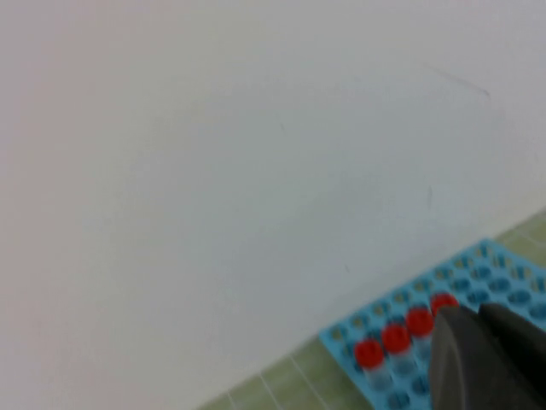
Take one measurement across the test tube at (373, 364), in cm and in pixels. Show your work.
Real span ~ 2.6 cm
Edge pixels: (363, 368), (384, 360)
Apparent span = sqrt((384 - 363)**2 + (368 - 360)**2) = 22 px
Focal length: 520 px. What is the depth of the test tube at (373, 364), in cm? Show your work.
Distance = focal length * real span / apparent span = 520 * 2.6 / 22 = 61.5 cm
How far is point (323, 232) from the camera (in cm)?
66.6
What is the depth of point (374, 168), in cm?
64.9
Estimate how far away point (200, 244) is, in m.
0.614
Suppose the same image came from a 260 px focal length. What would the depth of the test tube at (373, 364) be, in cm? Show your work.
Distance = focal length * real span / apparent span = 260 * 2.6 / 22 = 30.7 cm
